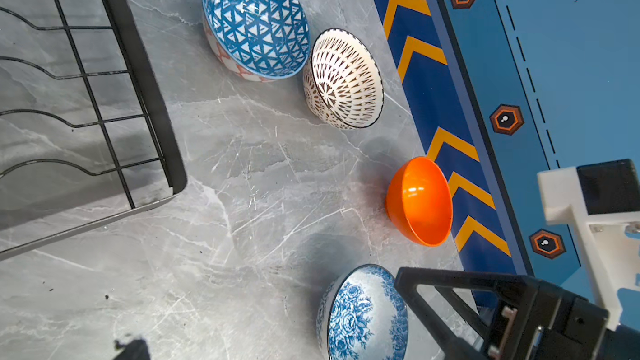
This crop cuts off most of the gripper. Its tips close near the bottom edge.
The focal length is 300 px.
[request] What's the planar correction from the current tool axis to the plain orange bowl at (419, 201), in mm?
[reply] It's 182mm to the right and 136mm down.
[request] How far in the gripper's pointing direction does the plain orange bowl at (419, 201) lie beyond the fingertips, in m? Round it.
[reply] Estimated 0.33m.
